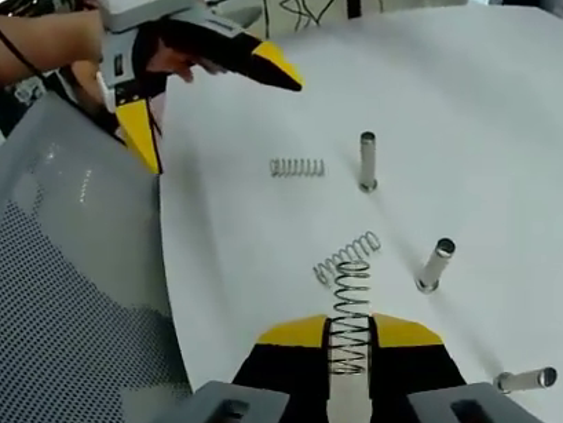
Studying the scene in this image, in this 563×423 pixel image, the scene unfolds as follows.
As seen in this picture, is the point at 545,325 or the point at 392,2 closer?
the point at 545,325

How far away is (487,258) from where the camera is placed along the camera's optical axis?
181 millimetres

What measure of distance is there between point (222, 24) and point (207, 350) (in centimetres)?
23.9

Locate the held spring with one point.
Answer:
(351, 324)

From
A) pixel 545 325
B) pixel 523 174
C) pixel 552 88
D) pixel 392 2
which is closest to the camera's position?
pixel 545 325

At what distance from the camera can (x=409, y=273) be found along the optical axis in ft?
0.638

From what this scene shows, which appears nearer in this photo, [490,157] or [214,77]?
[490,157]

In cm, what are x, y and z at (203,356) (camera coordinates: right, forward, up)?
(-6.3, 19.4, -10.7)

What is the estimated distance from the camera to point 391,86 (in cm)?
33.5

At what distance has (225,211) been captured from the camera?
0.884 ft

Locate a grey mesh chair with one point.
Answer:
(52, 321)

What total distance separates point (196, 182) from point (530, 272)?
0.324 meters

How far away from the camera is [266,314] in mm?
203

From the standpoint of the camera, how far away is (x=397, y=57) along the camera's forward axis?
38.2 centimetres

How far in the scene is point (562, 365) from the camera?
112mm

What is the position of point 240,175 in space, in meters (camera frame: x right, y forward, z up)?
(-0.042, 0.293, 0.035)

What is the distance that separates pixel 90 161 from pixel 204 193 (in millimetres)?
129

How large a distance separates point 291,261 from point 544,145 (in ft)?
1.001

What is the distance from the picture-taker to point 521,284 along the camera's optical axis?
160 millimetres
